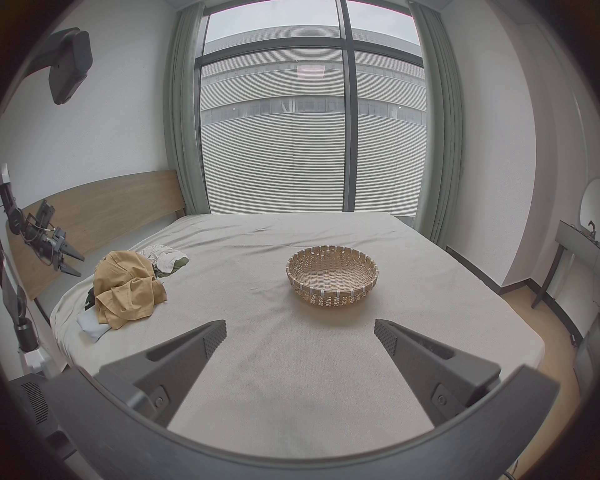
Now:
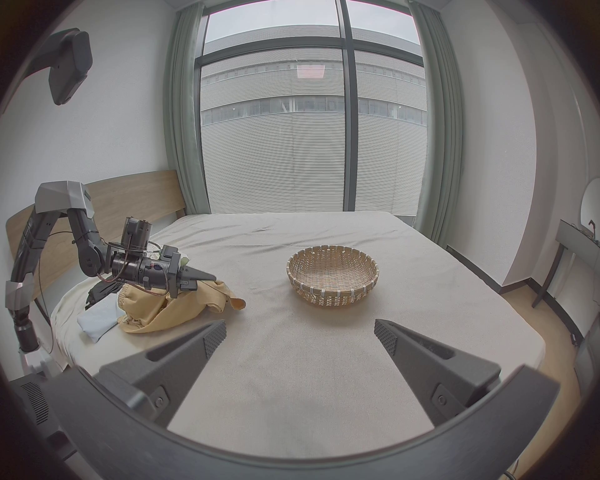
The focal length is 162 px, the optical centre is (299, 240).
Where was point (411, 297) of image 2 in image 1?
[410, 297]
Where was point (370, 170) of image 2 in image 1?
[370, 172]
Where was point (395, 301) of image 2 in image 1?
[395, 301]
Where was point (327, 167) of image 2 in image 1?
[326, 168]
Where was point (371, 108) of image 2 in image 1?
[370, 108]
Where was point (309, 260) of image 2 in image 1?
[309, 260]
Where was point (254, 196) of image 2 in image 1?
[254, 196]
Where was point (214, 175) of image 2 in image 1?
[214, 175]
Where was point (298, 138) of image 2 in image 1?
[298, 138]
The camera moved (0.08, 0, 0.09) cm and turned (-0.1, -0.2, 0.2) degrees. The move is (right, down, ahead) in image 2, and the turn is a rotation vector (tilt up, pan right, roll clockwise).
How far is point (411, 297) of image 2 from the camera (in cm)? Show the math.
Same point in image 1: (410, 297)
Lens distortion: too large to triangulate
Depth ≈ 41.4 cm
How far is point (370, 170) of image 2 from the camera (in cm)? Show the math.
Same point in image 1: (370, 172)
Lens distortion: too large to triangulate
Depth ≈ 126.4 cm
